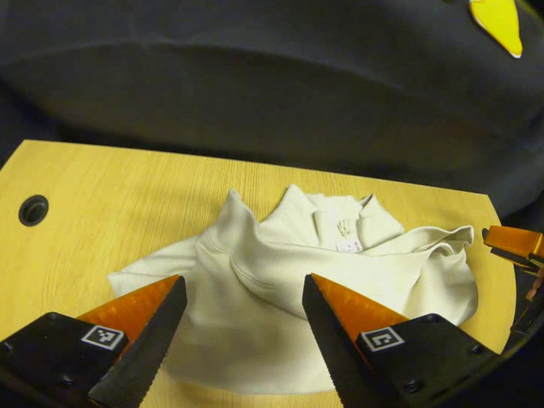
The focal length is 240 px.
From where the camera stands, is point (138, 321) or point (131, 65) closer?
point (138, 321)

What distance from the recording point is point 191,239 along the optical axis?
22.7cm

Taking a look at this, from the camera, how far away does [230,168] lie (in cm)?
32.7

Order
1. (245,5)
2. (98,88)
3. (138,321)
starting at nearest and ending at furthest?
(138,321) < (245,5) < (98,88)

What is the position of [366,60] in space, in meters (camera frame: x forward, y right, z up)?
(0.232, 0.124, 0.199)

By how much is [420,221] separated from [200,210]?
35.7 cm

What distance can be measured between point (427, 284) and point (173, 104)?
0.439 metres

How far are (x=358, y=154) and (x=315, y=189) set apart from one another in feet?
0.367

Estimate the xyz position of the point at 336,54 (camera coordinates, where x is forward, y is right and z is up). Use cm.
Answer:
(22.5, 8.2, 19.8)

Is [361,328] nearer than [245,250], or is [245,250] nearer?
[361,328]

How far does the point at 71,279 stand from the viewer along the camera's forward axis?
184 millimetres

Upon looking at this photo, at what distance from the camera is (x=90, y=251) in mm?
210

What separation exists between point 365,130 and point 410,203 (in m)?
0.175

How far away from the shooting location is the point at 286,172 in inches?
13.67

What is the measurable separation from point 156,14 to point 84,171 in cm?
26.3

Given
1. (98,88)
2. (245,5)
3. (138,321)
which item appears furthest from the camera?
(98,88)

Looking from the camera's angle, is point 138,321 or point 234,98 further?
point 234,98

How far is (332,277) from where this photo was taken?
240 millimetres

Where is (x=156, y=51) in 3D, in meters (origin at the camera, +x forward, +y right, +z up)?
(0.200, -0.131, 0.200)

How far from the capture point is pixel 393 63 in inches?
9.25

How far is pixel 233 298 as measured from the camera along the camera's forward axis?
209 millimetres

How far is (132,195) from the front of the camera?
0.877 ft
